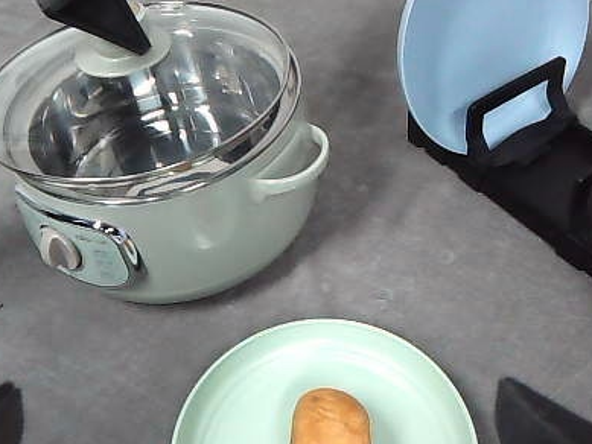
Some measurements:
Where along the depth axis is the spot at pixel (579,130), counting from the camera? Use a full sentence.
Measured from the camera, the spot at pixel (579,130) is 63.6 cm away.
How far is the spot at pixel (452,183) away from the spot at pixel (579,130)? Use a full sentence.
distance from the spot at pixel (452,183) to the spot at pixel (579,130) is roughly 12.2 cm
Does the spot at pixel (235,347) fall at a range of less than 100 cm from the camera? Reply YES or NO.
YES
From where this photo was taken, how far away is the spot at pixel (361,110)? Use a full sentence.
The spot at pixel (361,110) has a depth from the camera of 71.5 cm.
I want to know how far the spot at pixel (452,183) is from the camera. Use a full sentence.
The distance between the lens and the spot at pixel (452,183) is 63.1 cm.
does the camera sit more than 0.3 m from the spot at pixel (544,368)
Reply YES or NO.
YES
